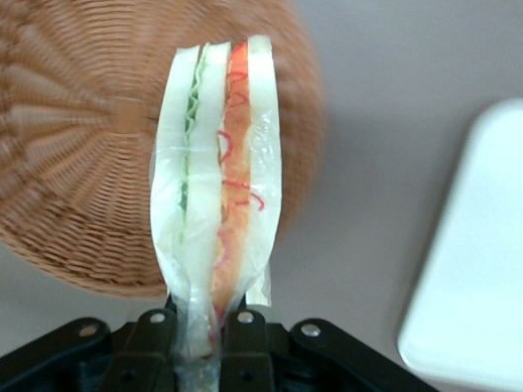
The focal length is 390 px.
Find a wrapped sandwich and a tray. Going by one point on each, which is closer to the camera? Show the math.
Wrapped sandwich: pixel (217, 176), depth ≈ 13.6 cm
Tray: pixel (502, 246), depth ≈ 34.0 cm
Depths: 13.6 < 34.0
Closer: wrapped sandwich
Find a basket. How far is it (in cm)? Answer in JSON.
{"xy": [47, 117], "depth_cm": 33.3}
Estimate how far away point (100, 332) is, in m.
0.109
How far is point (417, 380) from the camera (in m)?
0.090
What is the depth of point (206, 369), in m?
0.118
